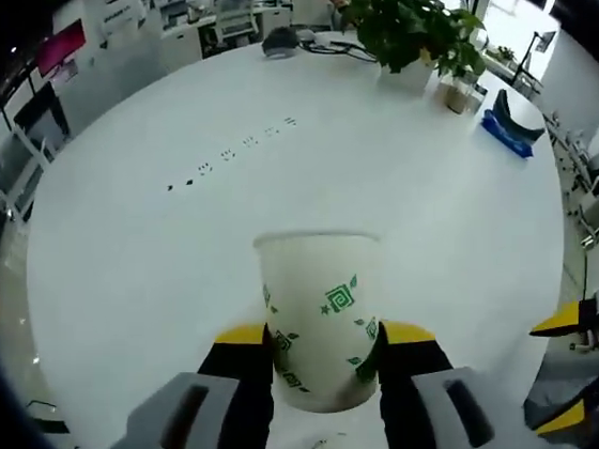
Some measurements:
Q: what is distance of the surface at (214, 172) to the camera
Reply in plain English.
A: The range from the camera to the surface at (214, 172) is 324 millimetres.
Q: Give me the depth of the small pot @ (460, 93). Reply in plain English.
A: The small pot @ (460, 93) appears at a camera distance of 405 millimetres.
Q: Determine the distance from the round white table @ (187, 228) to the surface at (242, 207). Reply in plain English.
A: The segment joining the round white table @ (187, 228) and the surface at (242, 207) has a length of 80 millimetres.
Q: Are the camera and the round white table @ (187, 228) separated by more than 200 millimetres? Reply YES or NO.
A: YES
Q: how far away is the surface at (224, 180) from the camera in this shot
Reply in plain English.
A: The camera sees the surface at (224, 180) at a depth of 316 millimetres.
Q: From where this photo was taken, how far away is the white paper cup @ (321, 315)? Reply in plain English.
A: Relative to the camera, the white paper cup @ (321, 315) sits at a depth of 81 millimetres.
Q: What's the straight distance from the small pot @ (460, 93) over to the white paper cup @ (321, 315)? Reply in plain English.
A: Between the small pot @ (460, 93) and the white paper cup @ (321, 315), the distance is 642 millimetres.
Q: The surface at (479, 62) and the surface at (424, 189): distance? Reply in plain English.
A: Measured in 3D, the distance from the surface at (479, 62) to the surface at (424, 189) is 404 millimetres.
